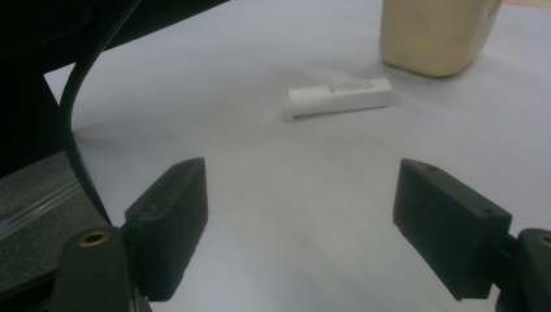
<question>If I exchange the positions of the cream cup and the white tube, which way does the white tube travel in this photo, left or right?</question>
<answer>Right.</answer>
<question>Would it be a mistake to describe the cream cup as being to the right of the white tube in this photo?</question>
<answer>No.</answer>
<question>In top-left-origin pixel coordinates, would checking whether the y of the white tube is below the y of the cream cup numerically return true?</question>
<answer>No.</answer>
